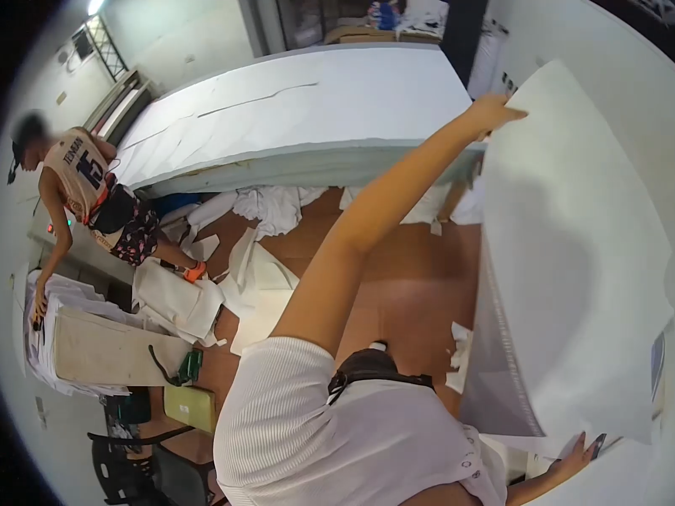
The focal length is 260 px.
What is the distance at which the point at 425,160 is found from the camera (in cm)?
28.5

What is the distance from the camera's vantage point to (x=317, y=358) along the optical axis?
0.19 metres

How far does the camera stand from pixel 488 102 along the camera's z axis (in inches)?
10.36

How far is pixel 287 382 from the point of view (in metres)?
0.17

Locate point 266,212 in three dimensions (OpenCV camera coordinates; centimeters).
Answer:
(-48.4, -27.7, 169.9)

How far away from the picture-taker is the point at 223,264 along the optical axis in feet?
5.46

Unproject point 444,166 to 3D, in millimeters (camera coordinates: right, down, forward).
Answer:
(129, -109, 288)

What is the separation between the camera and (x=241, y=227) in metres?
1.73

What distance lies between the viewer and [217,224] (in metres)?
1.81

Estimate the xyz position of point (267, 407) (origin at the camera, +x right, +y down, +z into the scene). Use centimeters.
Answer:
(-5.0, 10.1, 14.5)

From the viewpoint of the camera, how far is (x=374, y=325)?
4.601 feet

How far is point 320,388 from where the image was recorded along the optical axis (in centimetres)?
18.3
